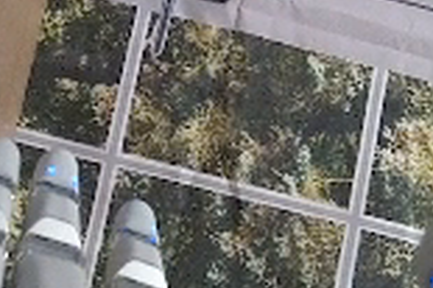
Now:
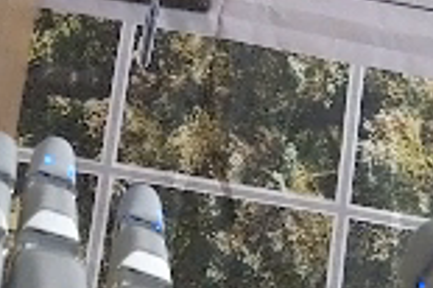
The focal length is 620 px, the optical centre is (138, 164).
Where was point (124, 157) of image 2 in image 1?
[130, 147]
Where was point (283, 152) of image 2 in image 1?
[296, 154]
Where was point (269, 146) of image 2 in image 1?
[282, 147]
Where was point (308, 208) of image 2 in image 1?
[319, 215]
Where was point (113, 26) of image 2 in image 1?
[126, 11]
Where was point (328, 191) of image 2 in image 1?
[341, 199]
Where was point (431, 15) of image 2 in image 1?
out of view
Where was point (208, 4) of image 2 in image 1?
out of view
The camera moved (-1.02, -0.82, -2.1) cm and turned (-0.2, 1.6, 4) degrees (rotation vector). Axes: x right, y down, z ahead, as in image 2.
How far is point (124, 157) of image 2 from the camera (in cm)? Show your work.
In image 1: (130, 147)
Lens distortion: small
With the camera's turn undone = (130, 147) rotated by (0.2, -1.6, -4) degrees = (111, 146)
Disparity in x = 111 - 124 = -13 px
Pixels from centre = 111 - 138 = -27 px
Depth = (focal length × move right - pixels from centre × move ahead) / disparity = (620 × (-1.02) - (-27) × (-2.1)) / (-13) = (-632.4 - 56.7) / (-13) = -689.1 / (-13) = 53.0 cm
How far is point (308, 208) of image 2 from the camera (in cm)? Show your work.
In image 1: (319, 215)
Lens distortion: small
With the camera's turn undone = (319, 215) rotated by (0.2, -1.6, -4) degrees = (303, 200)
Disparity in y = 200 - 208 = -8 px, too small to triangulate
Depth ≈ 52.4 cm
